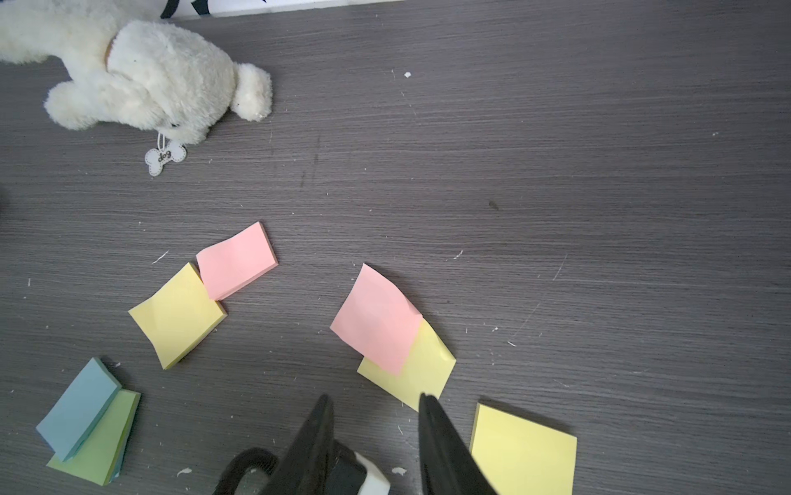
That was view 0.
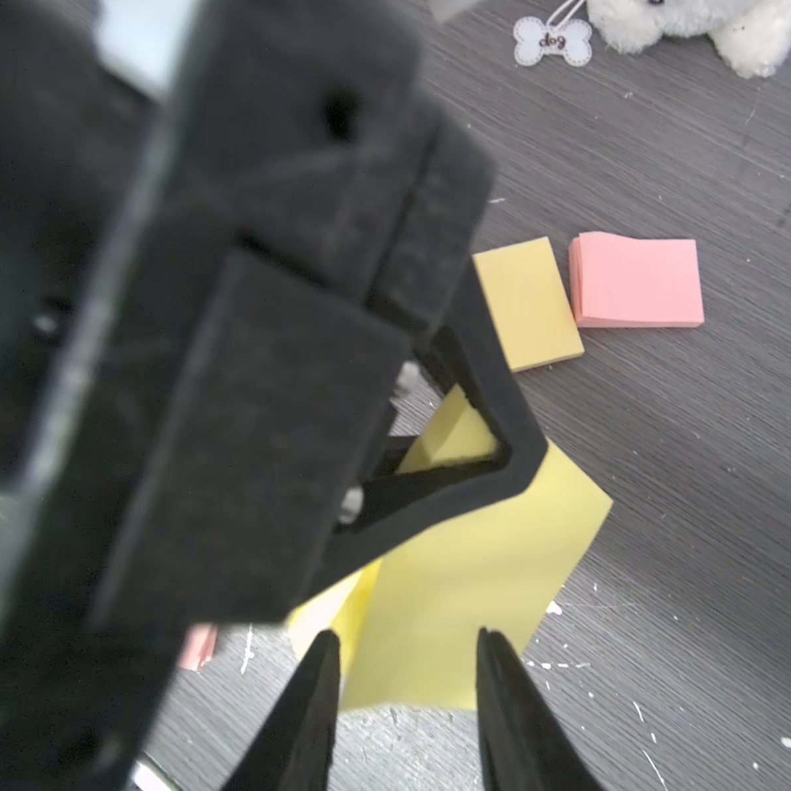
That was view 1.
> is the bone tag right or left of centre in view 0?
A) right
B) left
B)
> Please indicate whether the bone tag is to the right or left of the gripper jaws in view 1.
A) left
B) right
B)
